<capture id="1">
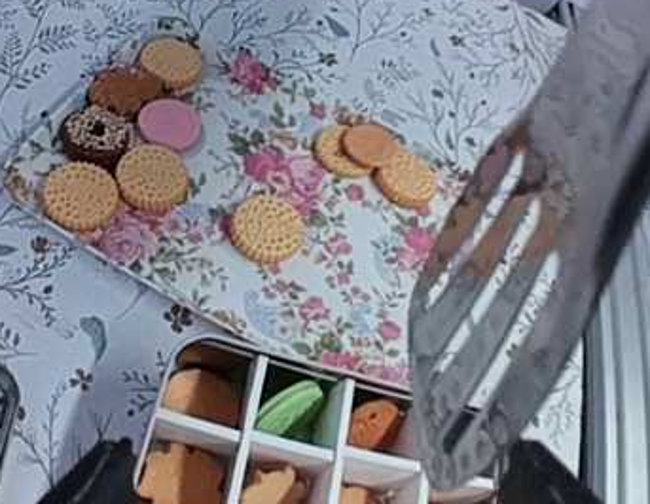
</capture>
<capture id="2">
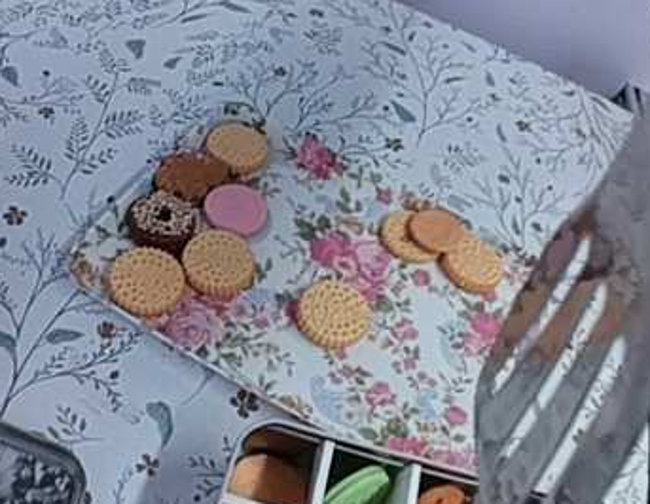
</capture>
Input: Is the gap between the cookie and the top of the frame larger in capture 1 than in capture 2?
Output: No.
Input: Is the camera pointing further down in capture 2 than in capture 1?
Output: No.
